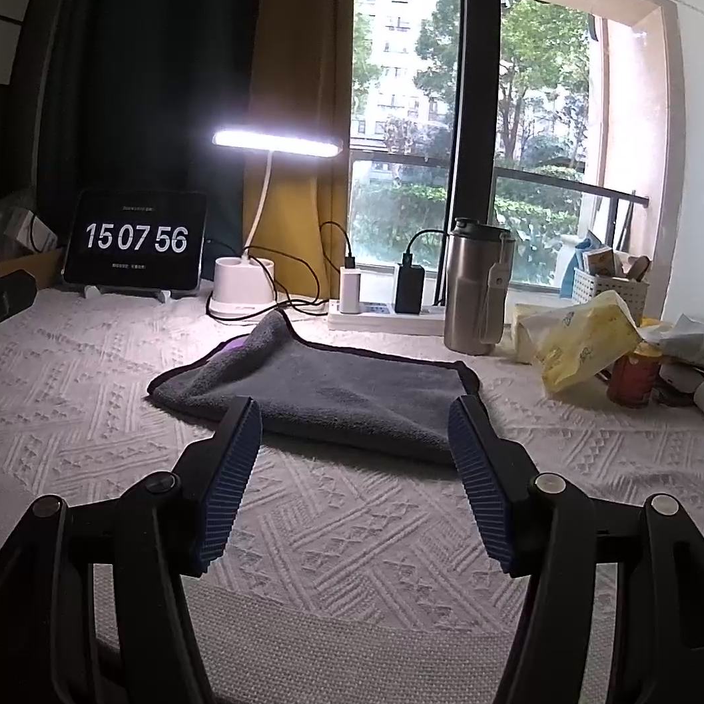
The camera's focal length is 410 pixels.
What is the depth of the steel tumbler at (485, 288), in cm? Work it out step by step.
Actual span ~ 8.0 cm
Opposite edges: (446, 283), (507, 292)
Span in pixels = sqrt((507 - 446)**2 + (292 - 283)**2) = 62 px
Depth = focal length * actual span / span in pixels = 410 * 8.0 / 62 = 52.9 cm
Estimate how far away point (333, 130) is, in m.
0.57
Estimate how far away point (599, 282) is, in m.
0.50
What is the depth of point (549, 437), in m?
0.32
